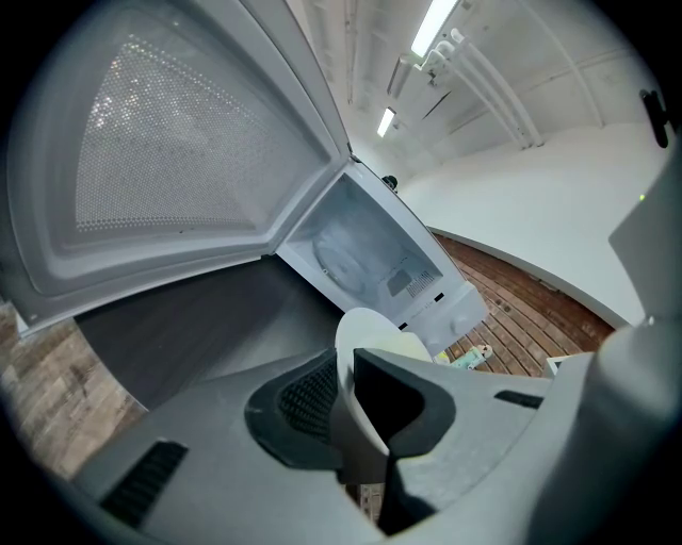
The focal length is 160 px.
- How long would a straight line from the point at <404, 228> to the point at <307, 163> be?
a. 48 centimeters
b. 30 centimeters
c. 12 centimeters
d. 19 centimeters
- d
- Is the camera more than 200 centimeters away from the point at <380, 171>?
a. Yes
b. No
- a
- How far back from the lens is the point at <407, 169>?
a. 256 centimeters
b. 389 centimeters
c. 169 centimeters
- b
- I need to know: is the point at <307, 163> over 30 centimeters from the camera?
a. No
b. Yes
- a
